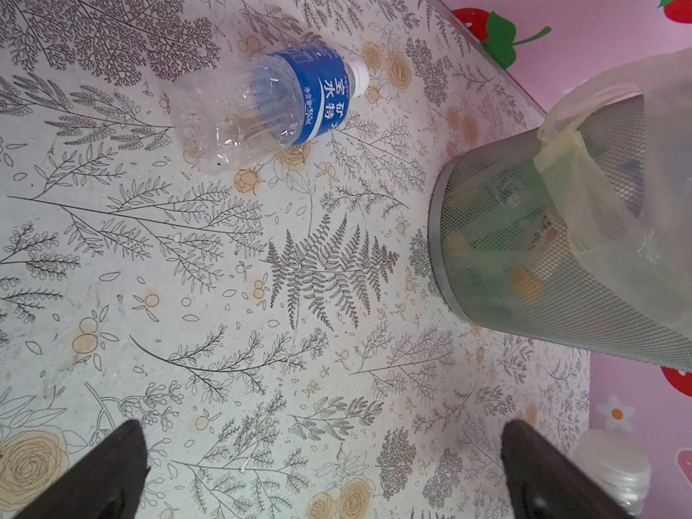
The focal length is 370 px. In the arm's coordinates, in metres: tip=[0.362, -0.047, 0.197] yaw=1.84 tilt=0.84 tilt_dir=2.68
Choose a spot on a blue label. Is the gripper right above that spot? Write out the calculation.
Blue label: at (318, 65)
Where the gripper would land: (153, 344)
Offset right in the picture ~ 0.085 m
Offset up in the picture ~ 0.182 m
Picture right, in the arm's axes = (cos(yaw), sin(yaw)) = (cos(1.84), sin(1.84)) = (-0.266, 0.964)
Picture up, in the arm's axes = (-sin(yaw), cos(yaw)) = (-0.964, -0.266)
Move = offset right * picture right + offset up * picture up = 0.085 * (-0.266, 0.964) + 0.182 * (-0.964, -0.266) = (-0.198, 0.034) m
New position = tip + move = (0.362, -0.047) + (-0.198, 0.034) = (0.164, -0.013) m
Distance to move = sqrt((-0.198)**2 + 0.034**2) = 0.201 m
Lined up (within 0.02 m)? 0.201 >= 0.02, so no
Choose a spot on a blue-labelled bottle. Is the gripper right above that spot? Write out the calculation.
Blue-labelled bottle: at (253, 108)
Where the gripper would land: (153, 344)
Offset right in the picture ~ 0.051 m
Offset up in the picture ~ 0.154 m
Picture right, in the arm's axes = (cos(yaw), sin(yaw)) = (cos(1.84), sin(1.84)) = (-0.266, 0.964)
Picture up, in the arm's axes = (-sin(yaw), cos(yaw)) = (-0.964, -0.266)
Move = offset right * picture right + offset up * picture up = 0.051 * (-0.266, 0.964) + 0.154 * (-0.964, -0.266) = (-0.162, 0.008) m
New position = tip + move = (0.362, -0.047) + (-0.162, 0.008) = (0.200, -0.039) m
Distance to move = sqrt((-0.162)**2 + 0.008**2) = 0.162 m
Lined up (within 0.02 m)? 0.162 >= 0.02, so no
